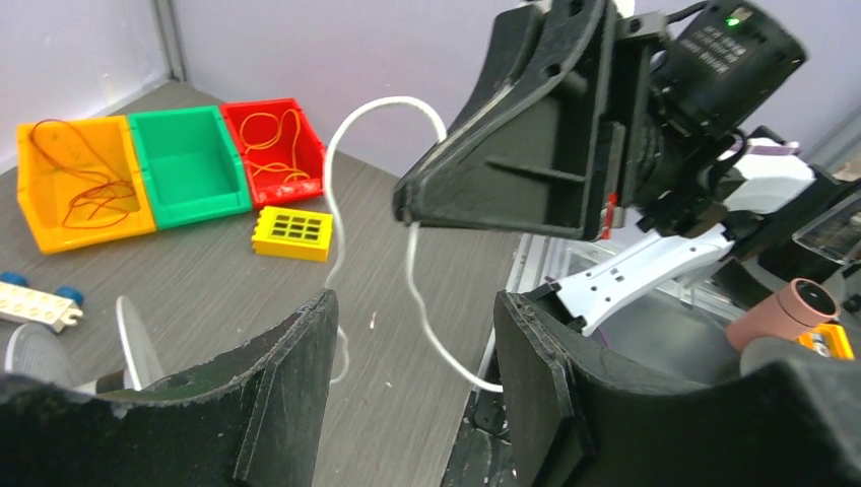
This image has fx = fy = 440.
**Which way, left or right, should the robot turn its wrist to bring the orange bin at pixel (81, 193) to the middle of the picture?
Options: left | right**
left

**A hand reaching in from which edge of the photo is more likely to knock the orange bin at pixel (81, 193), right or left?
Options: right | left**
left

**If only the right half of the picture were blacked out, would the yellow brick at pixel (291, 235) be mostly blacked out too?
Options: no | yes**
no

